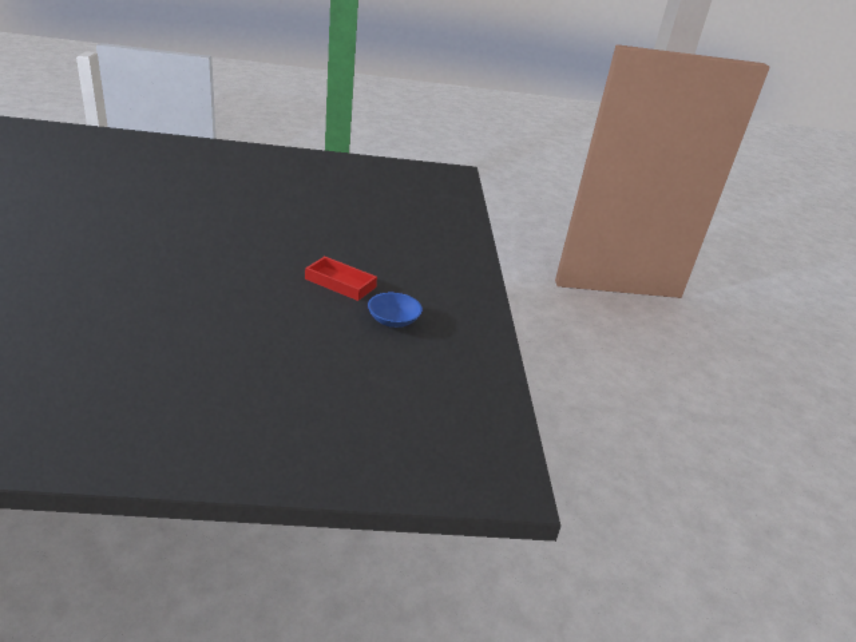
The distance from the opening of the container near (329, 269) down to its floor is 0.017 m.
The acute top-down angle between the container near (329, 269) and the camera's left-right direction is 29 deg.
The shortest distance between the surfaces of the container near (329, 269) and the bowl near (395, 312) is 0.033 m.
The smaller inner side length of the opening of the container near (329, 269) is 0.047 m.
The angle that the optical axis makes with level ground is 33 deg.
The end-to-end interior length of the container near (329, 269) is 0.099 m.
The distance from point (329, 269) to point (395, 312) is 0.164 m.
